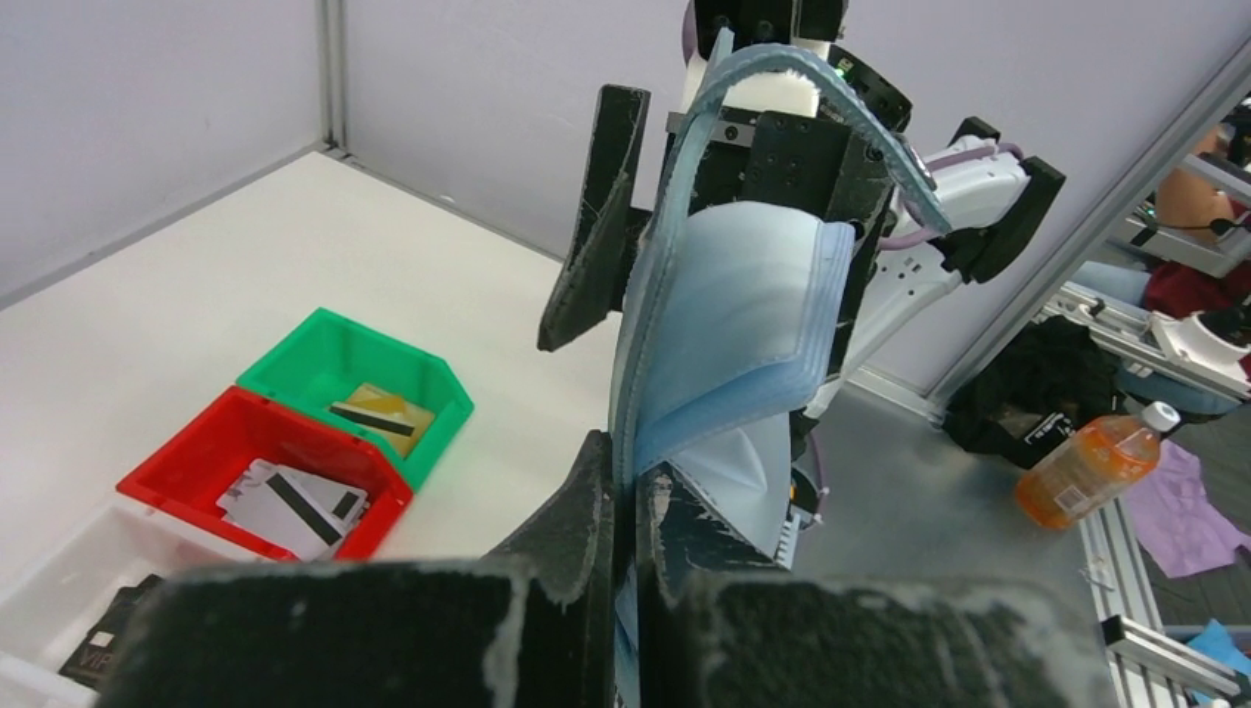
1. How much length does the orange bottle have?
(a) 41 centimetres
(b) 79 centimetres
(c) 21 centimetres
(c) 21 centimetres
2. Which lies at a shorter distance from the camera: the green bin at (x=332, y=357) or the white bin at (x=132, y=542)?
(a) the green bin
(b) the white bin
(b) the white bin
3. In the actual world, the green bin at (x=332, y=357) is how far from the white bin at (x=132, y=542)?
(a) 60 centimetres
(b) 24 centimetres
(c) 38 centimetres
(b) 24 centimetres
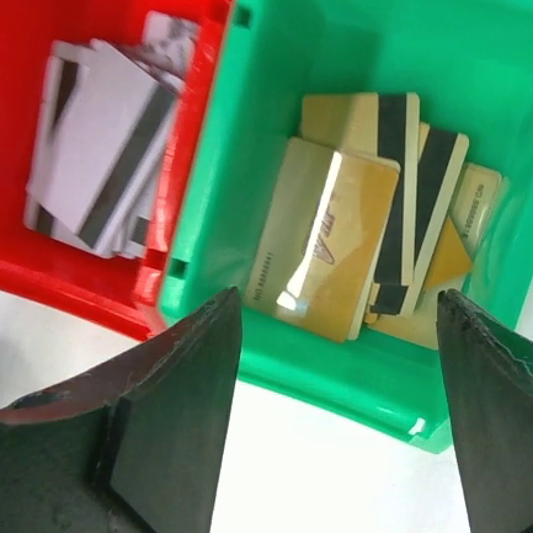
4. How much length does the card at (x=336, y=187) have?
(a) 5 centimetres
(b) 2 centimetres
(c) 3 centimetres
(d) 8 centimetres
(d) 8 centimetres
